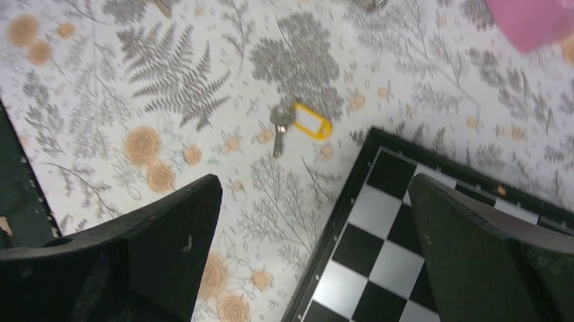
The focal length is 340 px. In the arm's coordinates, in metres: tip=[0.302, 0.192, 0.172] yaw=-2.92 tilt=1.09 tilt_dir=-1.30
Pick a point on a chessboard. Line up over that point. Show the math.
Chessboard: at (365, 283)
Where the gripper would land: (336, 197)
Offset right in the picture ≈ 0.025 m
Offset up in the picture ≈ -0.072 m
Picture right, in the arm's axes = (cos(yaw), sin(yaw)) = (cos(-2.92), sin(-2.92)) = (-0.976, -0.220)
Picture up, in the arm's axes = (-sin(yaw), cos(yaw)) = (0.220, -0.976)
Move = offset right * picture right + offset up * picture up = 0.025 * (-0.976, -0.220) + (-0.072) * (0.220, -0.976) = (-0.040, 0.065) m
Target = tip + move = (0.302, 0.192) + (-0.040, 0.065) = (0.262, 0.257) m
Length of the move = sqrt((-0.040)^2 + 0.065^2) = 0.076 m
Lined up before moving (within 0.02 m)? 0.076 >= 0.02, so no
